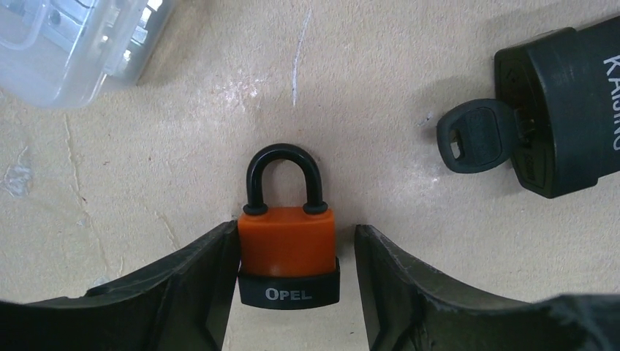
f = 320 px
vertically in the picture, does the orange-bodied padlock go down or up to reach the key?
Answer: Up.
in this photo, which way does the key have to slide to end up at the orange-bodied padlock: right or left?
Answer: Left.
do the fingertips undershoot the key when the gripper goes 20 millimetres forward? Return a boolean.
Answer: False
